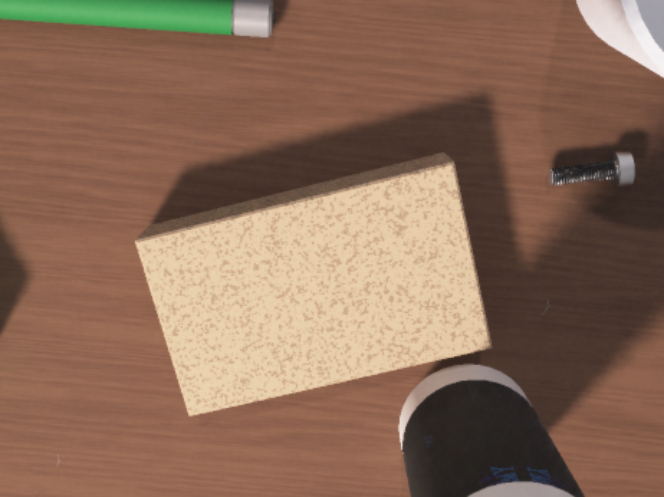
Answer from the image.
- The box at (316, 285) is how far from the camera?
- about 27.4 centimetres
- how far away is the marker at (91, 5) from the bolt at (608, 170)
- about 16.9 centimetres
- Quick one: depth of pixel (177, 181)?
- about 29.2 centimetres
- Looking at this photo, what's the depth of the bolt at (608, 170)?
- about 28.5 centimetres
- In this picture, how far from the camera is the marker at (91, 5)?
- about 26.8 centimetres
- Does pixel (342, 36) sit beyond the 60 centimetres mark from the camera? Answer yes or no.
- no
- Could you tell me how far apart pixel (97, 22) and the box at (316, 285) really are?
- about 10.6 centimetres
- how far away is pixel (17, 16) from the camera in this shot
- about 27.1 centimetres
